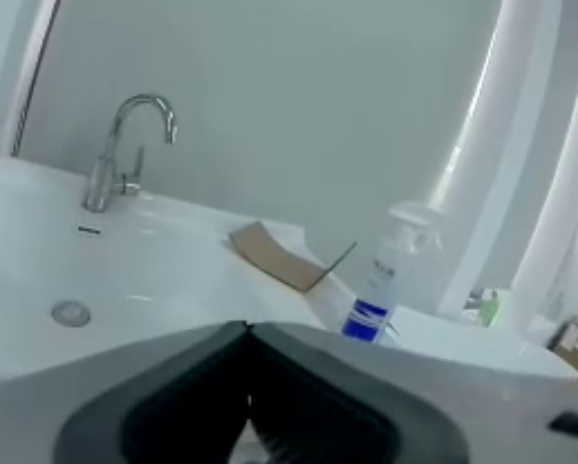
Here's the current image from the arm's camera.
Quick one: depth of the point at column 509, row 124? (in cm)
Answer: 124.4 centimetres.
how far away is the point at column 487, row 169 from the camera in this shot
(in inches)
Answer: 51.9 inches.
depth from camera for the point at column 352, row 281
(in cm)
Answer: 140.9 centimetres.
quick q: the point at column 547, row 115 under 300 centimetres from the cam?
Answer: Yes.
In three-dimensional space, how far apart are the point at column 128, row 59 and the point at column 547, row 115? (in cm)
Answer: 211.6 centimetres.
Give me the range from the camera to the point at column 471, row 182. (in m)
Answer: 1.368 metres.
